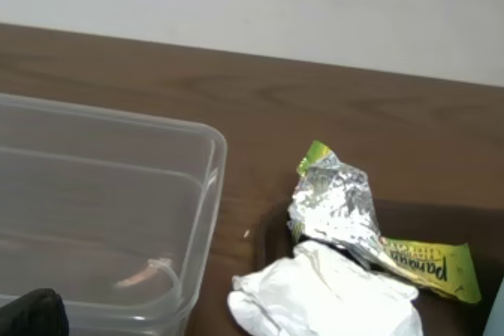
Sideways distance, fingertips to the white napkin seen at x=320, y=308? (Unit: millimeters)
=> 12 mm to the right
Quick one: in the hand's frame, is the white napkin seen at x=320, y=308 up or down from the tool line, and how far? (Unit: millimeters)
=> 132 mm down
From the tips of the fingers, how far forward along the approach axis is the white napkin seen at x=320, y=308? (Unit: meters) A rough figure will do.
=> Approx. 0.14 m
